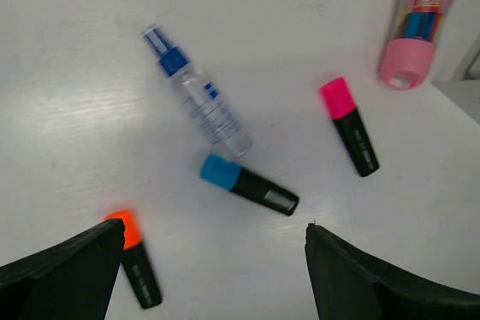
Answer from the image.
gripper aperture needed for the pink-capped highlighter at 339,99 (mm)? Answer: approximately 26 mm
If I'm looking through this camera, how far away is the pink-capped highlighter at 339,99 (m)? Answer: approximately 0.321 m
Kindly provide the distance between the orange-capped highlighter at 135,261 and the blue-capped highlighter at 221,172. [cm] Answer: approximately 11.8 cm
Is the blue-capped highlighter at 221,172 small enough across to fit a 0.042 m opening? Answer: yes
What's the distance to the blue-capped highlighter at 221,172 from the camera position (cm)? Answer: approximately 31.6 cm
